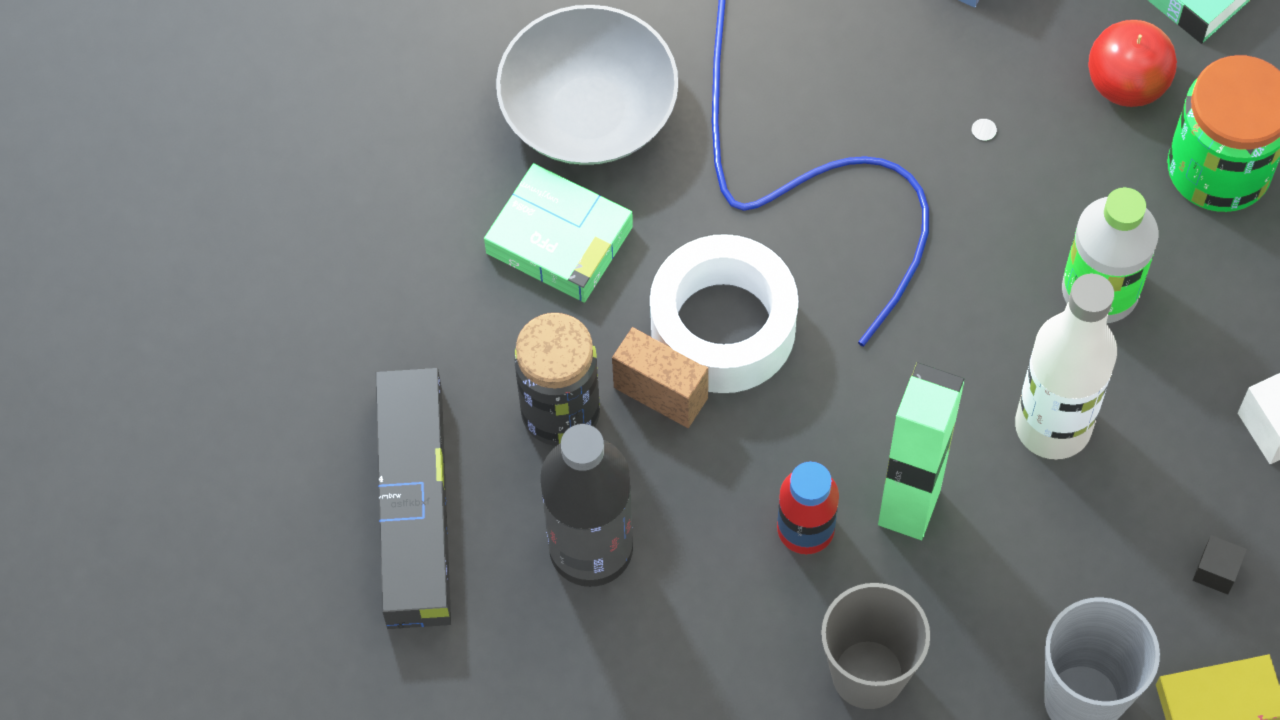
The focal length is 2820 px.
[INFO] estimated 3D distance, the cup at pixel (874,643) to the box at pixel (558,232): 0.4 m.
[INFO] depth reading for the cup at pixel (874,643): 2.1 m.
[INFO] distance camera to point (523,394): 2.1 m.
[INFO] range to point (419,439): 2.2 m.
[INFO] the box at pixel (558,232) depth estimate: 2.2 m.
